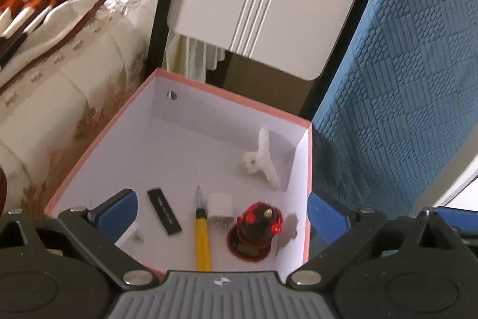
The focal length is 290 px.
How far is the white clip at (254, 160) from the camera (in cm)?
50.5
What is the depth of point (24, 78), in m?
0.32
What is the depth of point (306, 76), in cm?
49.6
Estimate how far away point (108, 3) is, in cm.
55.9
